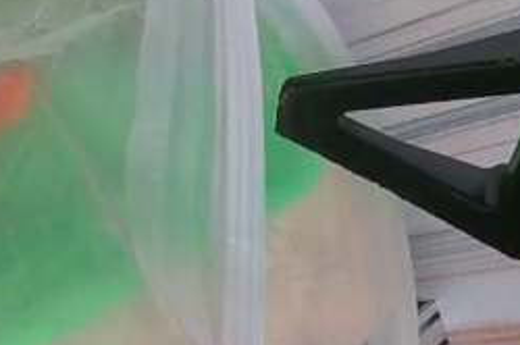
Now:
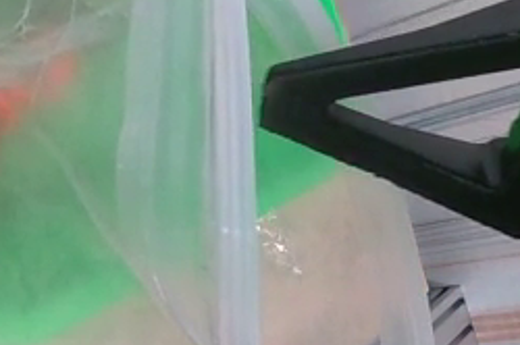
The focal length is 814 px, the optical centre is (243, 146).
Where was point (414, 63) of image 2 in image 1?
moved
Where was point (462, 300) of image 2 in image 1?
[438, 315]
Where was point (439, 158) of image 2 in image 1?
moved
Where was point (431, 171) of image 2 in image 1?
moved
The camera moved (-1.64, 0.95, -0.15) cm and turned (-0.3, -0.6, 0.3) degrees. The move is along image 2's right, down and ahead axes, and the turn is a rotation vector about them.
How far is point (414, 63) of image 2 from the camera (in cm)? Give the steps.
Same point in image 1: it moved, so can't triangulate
Depth by eye ≈ 16.3 cm
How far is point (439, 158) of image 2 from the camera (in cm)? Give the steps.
Same point in image 1: it moved, so can't triangulate
Depth by eye ≈ 18.3 cm
